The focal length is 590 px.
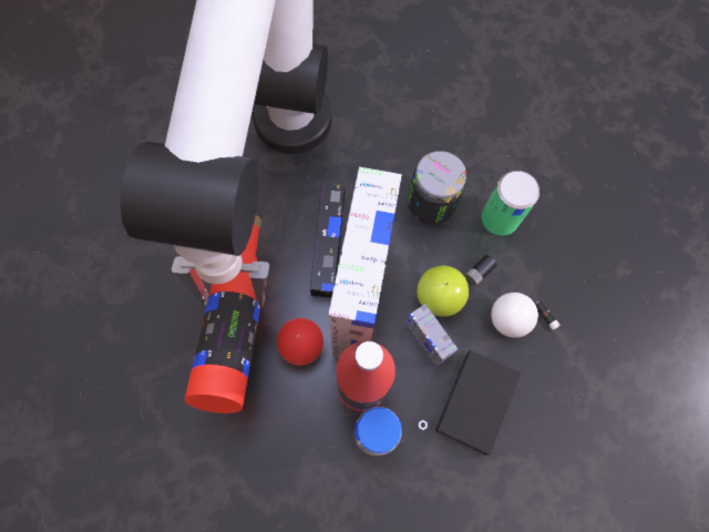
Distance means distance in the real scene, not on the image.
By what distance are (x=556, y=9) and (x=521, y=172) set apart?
0.463 meters

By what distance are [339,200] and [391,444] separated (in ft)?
1.351

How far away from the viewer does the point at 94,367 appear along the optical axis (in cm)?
94.7

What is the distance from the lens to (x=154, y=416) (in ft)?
3.035

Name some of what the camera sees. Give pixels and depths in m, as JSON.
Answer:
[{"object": "box", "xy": [431, 335], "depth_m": 0.903}, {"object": "can", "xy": [510, 202], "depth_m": 0.915}, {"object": "jar", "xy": [378, 431], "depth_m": 0.805}]

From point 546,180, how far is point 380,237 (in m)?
0.482

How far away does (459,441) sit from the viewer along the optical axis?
907 mm

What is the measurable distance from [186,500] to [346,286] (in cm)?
44.8

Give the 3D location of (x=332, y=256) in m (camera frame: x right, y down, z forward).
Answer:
(-0.035, -0.015, 0.970)

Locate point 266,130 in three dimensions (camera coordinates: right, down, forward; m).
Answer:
(-0.155, -0.239, 1.046)

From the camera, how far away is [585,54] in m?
1.149

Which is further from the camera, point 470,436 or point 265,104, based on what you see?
point 265,104

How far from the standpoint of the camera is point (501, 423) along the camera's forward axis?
899 mm

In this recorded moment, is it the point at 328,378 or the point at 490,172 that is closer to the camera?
the point at 328,378

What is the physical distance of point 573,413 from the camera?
937 mm

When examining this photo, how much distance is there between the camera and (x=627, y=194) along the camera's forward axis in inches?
41.64

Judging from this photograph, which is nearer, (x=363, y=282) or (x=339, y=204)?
(x=363, y=282)

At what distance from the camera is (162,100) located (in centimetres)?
110.2
